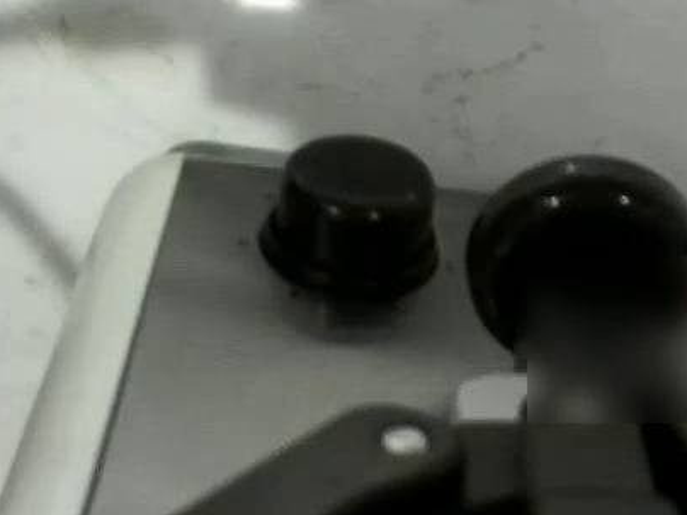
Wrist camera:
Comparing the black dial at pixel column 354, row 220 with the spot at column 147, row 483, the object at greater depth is the black dial at pixel column 354, row 220.
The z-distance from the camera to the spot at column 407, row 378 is 18.6 centimetres.
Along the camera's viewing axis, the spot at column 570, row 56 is 23.7 centimetres out.
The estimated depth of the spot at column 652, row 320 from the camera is 15.4 centimetres.
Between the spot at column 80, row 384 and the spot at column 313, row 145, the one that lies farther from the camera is the spot at column 313, row 145.
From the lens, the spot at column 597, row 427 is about 12.5 centimetres away.
